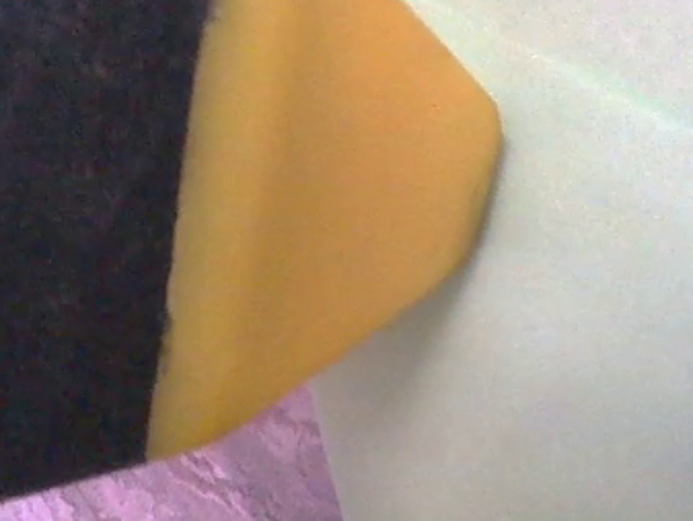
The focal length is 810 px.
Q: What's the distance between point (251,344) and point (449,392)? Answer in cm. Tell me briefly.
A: Going straight from point (251,344) to point (449,392) covers 3.6 cm.
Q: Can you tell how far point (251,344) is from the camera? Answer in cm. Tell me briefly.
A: Point (251,344) is at a depth of 5.2 cm.
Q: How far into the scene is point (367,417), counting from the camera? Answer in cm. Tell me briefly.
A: The distance between the lens and point (367,417) is 8.8 cm.
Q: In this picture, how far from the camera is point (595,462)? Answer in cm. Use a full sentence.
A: From where the picture was taken, point (595,462) is about 7.4 cm away.
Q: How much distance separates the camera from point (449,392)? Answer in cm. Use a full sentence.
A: Relative to the camera, point (449,392) sits at a depth of 8.2 cm.
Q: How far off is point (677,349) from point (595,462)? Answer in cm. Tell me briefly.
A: From point (595,462) to point (677,349) it is 1.3 cm.
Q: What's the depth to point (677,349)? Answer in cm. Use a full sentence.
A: The distance between the camera and point (677,349) comes out to 7.0 cm.
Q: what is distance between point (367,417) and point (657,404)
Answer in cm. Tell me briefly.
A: Straight-line distance, point (367,417) to point (657,404): 3.0 cm.
